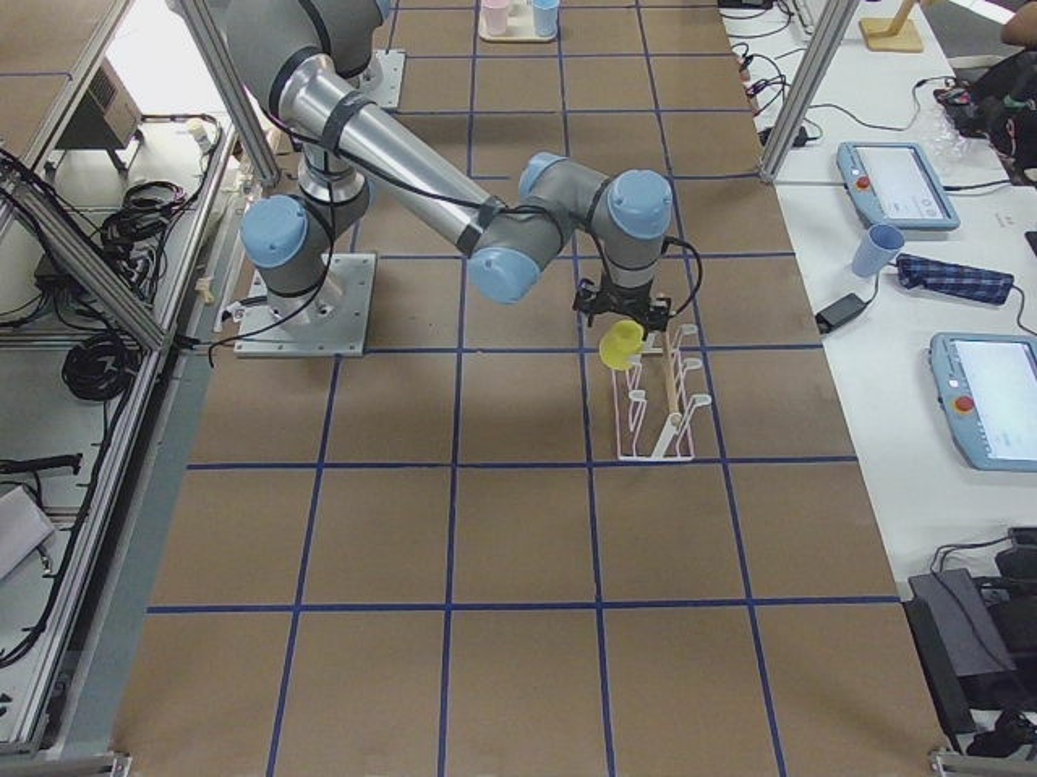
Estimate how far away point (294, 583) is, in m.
0.964
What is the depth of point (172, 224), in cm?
222.2
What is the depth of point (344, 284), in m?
1.224
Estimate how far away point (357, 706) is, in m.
0.879
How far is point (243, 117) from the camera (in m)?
1.252
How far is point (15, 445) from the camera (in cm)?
178.8
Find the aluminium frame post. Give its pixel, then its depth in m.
(830, 44), 1.113 m
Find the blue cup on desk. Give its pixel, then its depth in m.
(879, 245), 1.294 m
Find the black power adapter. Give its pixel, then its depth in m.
(846, 306), 1.296 m
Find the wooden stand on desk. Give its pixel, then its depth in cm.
(896, 34), 179.6 cm
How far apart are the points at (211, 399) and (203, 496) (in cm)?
19.5
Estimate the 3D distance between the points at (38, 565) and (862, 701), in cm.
194.7
